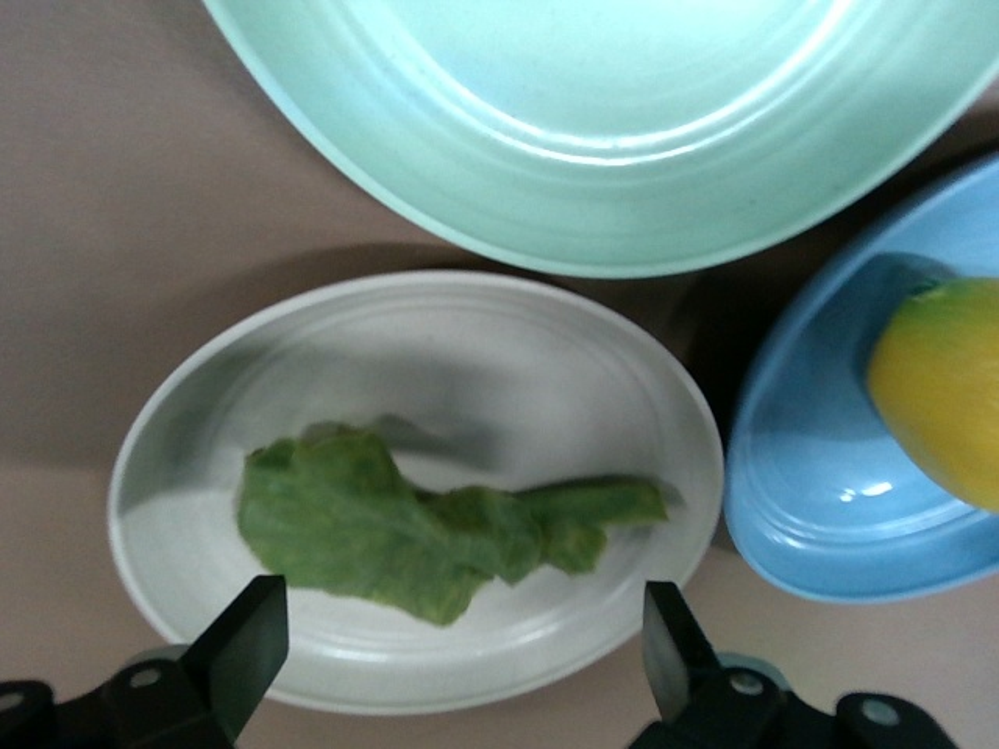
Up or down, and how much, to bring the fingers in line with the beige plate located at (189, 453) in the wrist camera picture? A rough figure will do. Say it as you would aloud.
Four centimetres up

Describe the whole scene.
Three dishes sit on a brownish surface: a pale green one at the top, a blue one at the right and a whitish oval one in the middle. The oval dish holds a green leaf, and the blue one holds a yellow, fruit-like object with a greenish top. Two black gripper fingers reach in from the bottom of the view.

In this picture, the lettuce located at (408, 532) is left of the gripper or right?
Left

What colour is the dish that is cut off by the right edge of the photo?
Blue

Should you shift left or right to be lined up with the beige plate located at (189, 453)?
Left

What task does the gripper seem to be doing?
It seems to be picking up or placing a leafy green item on an oval dish.

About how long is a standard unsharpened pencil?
About 19 cm (7.5 inches)

